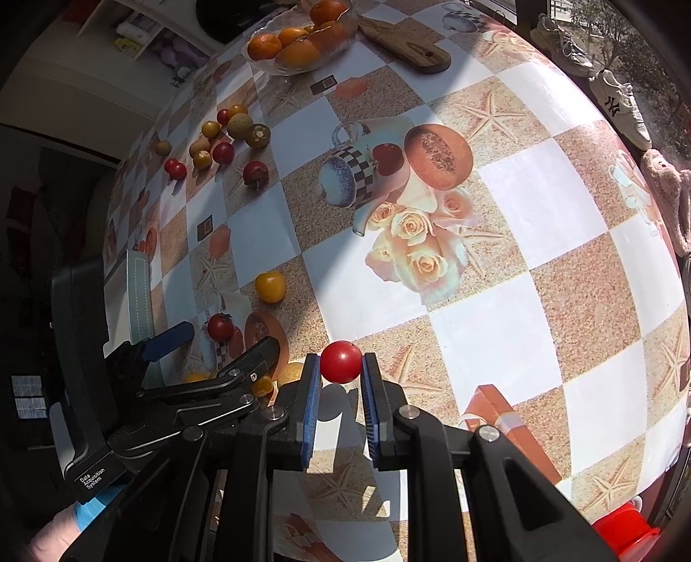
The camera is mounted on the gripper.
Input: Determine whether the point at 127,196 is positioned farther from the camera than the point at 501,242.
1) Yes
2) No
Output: 1
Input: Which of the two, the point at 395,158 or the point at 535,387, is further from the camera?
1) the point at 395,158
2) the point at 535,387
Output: 1
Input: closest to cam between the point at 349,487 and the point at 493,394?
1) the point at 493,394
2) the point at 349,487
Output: 1
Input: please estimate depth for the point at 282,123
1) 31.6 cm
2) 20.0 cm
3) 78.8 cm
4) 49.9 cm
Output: 2
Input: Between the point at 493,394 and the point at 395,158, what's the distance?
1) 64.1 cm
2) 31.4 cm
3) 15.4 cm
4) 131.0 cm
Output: 3
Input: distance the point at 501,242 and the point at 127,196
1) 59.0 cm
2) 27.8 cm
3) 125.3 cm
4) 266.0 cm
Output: 1
